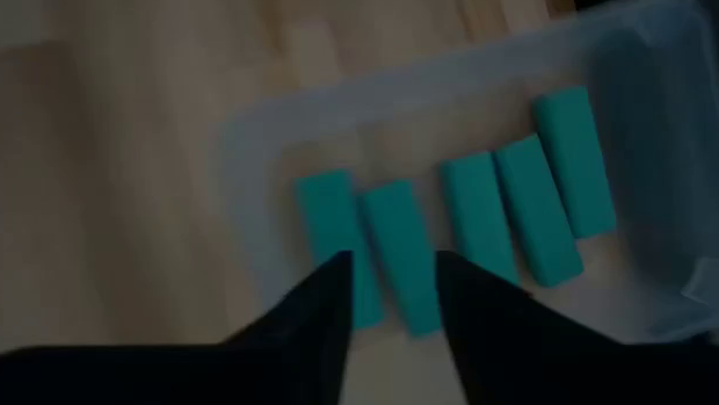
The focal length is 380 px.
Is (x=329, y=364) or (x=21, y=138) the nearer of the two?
(x=329, y=364)

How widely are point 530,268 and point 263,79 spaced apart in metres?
0.158

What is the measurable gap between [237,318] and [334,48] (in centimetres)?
13.5

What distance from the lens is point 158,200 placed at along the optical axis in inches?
6.70

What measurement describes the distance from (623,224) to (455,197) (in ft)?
0.303

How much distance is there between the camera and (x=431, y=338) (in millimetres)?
188

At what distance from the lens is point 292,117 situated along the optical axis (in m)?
0.176

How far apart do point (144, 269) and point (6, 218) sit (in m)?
0.061

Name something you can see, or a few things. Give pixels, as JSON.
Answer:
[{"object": "clear bin", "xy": [472, 154]}]

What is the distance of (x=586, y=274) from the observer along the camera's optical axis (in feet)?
0.634

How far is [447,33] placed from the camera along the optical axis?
0.183 meters

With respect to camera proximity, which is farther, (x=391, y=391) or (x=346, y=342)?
(x=391, y=391)

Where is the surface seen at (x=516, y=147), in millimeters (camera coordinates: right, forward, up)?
(73, 175, 25)

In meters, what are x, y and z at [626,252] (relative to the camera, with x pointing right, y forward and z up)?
(0.139, 0.192, -0.026)

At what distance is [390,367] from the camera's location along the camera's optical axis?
186 millimetres

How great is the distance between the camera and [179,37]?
168 millimetres

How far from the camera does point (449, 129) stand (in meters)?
0.184

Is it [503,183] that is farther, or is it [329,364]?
[503,183]
